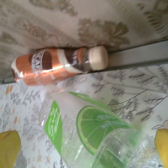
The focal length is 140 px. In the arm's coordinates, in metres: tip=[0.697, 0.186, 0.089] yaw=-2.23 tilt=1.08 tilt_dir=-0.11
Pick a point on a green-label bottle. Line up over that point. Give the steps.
Green-label bottle: pixel (98, 133)
Where the gripper would land: (91, 136)
Offset right in the picture ≈ 0.003 m
Offset up in the picture ≈ 0.002 m
Picture right, in the arm's axes = (cos(yaw), sin(yaw)) = (cos(-2.23), sin(-2.23)) = (-0.612, -0.790)
Picture up, in the arm's axes = (-sin(yaw), cos(yaw)) = (0.790, -0.612)
Move = offset right × picture right + offset up × picture up = 0.003 × (-0.612, -0.790) + 0.002 × (0.790, -0.612) = (0.000, -0.004) m
Goal = tip + move = (0.697, 0.186) + (0.000, -0.004) = (0.697, 0.182) m
Length of the move = √(0.000² + (-0.004)²) = 0.004 m
Lined up to begin with (within 0.02 m)? 0.004 < 0.02, so yes
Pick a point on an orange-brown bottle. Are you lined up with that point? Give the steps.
Orange-brown bottle: pixel (50, 67)
Where the gripper would land: (91, 136)
Offset right in the picture ≈ -0.089 m
Offset up in the picture ≈ 0.100 m
Picture right, in the arm's axes = (cos(yaw), sin(yaw)) = (cos(-2.23), sin(-2.23)) = (-0.612, -0.790)
Picture up, in the arm's axes = (-sin(yaw), cos(yaw)) = (0.790, -0.612)
Move = offset right × picture right + offset up × picture up = -0.089 × (-0.612, -0.790) + 0.100 × (0.790, -0.612) = (0.133, 0.009) m
Goal = tip + move = (0.697, 0.186) + (0.133, 0.009) = (0.830, 0.195) m
Length of the move = √(0.133² + 0.009²) = 0.133 m
Lined up (within 0.02 m)? 0.133 ≥ 0.02, so no
